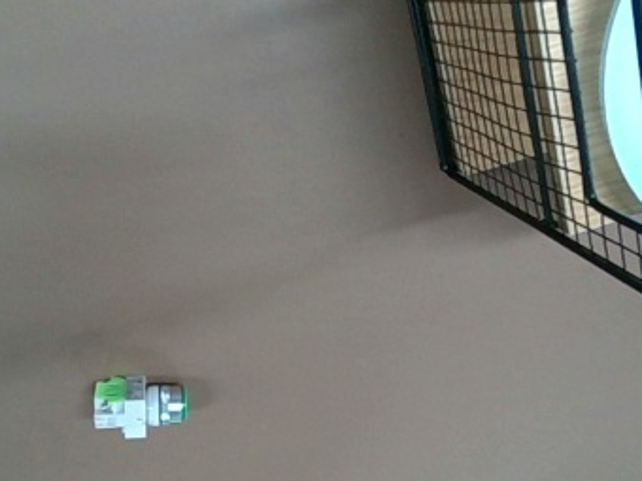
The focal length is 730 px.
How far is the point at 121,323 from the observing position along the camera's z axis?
506mm

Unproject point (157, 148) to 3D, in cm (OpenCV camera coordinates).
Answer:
(-10.7, -6.0, 47.5)

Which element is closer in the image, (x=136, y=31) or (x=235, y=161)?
(x=136, y=31)

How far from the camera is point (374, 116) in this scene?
49.6 centimetres

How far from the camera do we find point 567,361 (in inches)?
23.03

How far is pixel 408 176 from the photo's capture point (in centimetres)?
51.4

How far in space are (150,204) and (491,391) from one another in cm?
30.3

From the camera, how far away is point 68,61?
1.472 ft

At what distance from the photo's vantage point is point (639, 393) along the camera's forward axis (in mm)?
608

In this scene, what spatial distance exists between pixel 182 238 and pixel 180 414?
12.2 centimetres

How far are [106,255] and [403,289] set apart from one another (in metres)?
0.21

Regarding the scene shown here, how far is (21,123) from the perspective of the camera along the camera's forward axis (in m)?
0.45

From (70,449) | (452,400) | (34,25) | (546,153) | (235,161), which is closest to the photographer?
(546,153)

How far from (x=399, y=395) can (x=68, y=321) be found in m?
0.25

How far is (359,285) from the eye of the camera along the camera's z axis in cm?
53.2

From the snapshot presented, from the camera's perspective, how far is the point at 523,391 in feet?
1.92

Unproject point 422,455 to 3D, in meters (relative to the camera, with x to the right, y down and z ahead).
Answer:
(0.081, 0.173, 0.587)

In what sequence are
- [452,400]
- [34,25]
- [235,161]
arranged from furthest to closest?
[452,400], [235,161], [34,25]

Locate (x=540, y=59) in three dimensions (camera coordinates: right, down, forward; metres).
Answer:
(0.099, -0.082, 0.338)

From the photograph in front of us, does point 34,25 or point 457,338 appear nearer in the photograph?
point 34,25

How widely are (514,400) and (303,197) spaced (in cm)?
24.4

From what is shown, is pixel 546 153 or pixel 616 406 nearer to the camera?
pixel 546 153

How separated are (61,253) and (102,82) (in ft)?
0.39
